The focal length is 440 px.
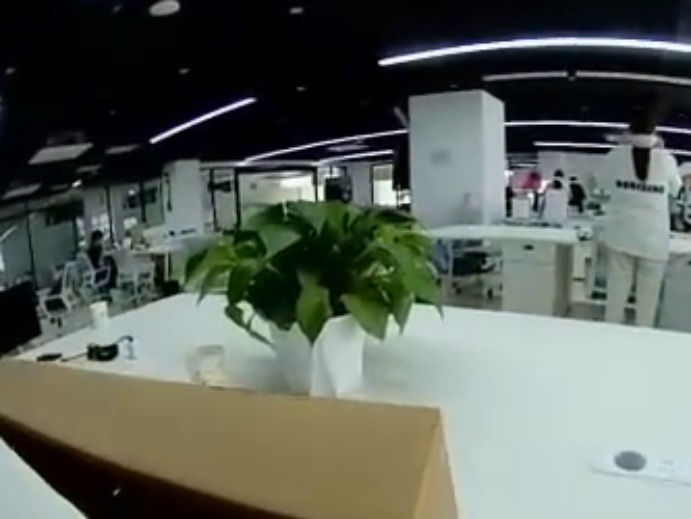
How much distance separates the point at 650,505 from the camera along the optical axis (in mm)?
297

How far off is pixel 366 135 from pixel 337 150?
448 mm

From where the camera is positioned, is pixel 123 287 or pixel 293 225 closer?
pixel 293 225

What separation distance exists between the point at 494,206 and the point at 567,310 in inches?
95.76

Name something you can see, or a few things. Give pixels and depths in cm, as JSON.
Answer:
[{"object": "brown cardboard shoe-box lid", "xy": [243, 463], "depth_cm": 10.7}]

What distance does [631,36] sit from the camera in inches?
118.60

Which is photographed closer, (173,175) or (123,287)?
(123,287)

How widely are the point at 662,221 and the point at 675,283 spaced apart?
0.589m

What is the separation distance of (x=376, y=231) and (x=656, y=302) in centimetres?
250.4

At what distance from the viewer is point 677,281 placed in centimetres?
232.6

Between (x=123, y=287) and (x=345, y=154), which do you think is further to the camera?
(x=345, y=154)

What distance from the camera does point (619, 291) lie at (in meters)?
2.378

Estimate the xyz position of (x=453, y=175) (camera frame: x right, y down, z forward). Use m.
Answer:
(1.299, -1.079, 5.316)

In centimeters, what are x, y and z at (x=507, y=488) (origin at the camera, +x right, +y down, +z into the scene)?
(16.0, 23.0, 37.6)

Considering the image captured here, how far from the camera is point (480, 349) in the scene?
2.609ft

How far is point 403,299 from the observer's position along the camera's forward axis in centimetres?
67.0

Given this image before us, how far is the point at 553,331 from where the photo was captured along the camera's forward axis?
86.4 cm

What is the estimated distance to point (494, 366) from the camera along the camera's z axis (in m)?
0.706
